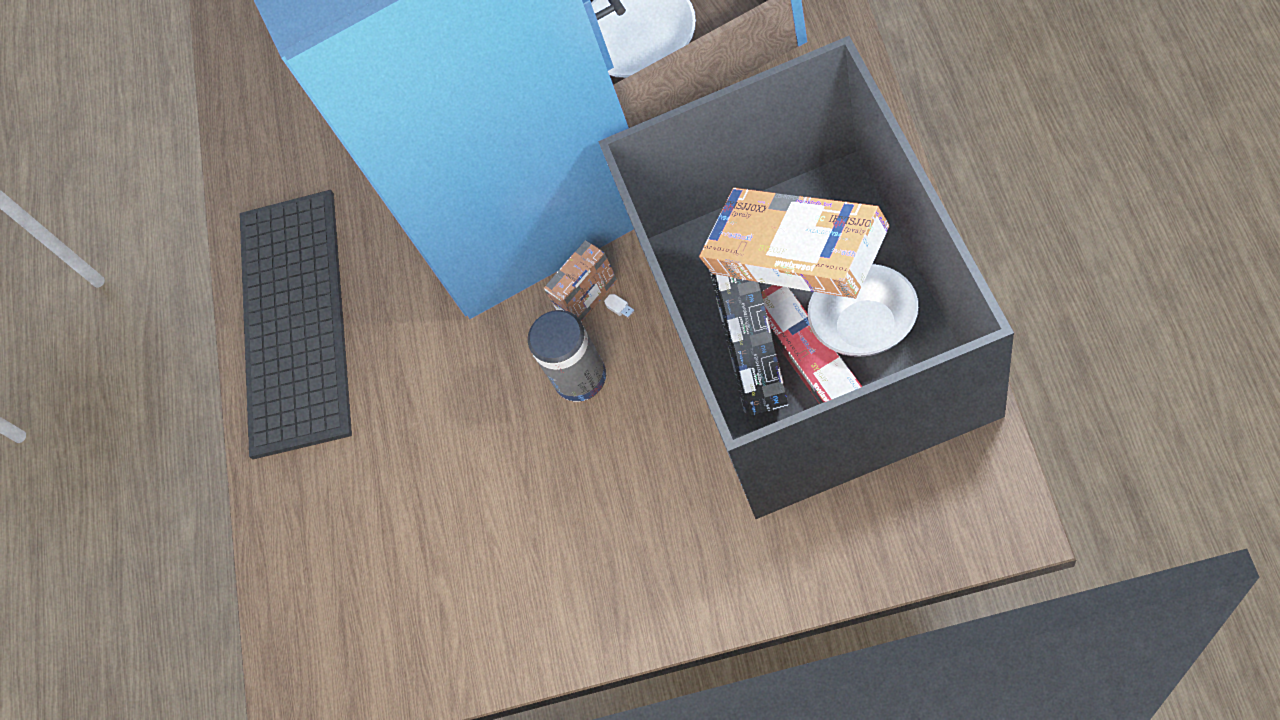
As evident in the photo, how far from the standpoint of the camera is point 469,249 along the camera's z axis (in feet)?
5.246

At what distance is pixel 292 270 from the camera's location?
1.782 meters

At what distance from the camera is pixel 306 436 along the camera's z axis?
168.0 cm

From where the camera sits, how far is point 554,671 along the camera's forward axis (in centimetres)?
151.2

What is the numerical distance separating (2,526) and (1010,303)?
2.088 meters

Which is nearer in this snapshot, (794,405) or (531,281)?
(794,405)

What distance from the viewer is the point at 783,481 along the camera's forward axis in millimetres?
1465

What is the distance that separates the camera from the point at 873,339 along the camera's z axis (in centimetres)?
156.1

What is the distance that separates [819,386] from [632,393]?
229 millimetres

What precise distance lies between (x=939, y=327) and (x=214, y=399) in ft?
5.864

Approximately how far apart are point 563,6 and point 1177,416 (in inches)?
62.22

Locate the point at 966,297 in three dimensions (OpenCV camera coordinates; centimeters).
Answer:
(34.0, -6.5, 143.2)

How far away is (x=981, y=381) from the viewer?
1.413m

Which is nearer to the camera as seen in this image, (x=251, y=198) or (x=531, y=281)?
(x=531, y=281)

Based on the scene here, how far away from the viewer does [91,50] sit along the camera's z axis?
3.355 metres

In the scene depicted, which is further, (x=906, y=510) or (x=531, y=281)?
(x=531, y=281)

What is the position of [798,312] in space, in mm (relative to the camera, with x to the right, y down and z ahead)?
(183, -55, 1586)

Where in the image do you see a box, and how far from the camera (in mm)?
(805, 346), 1566 mm

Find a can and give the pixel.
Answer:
(567,355)
